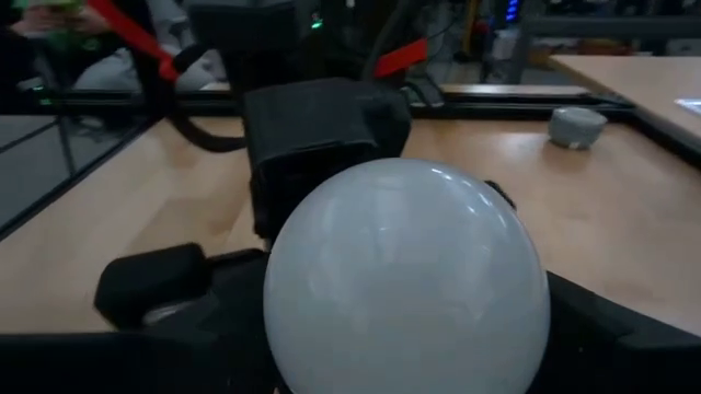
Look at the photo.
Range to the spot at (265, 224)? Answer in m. Its depth is about 0.163 m.
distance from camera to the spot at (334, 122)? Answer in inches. Around 5.2 in.
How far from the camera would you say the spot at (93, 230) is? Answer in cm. Maybe 33.4 cm.
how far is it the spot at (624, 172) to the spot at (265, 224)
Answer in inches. Approximately 17.7 in.
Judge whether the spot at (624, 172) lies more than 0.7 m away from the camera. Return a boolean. False
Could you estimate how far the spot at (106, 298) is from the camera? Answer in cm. The camera is 13.6 cm from the spot at (106, 298).
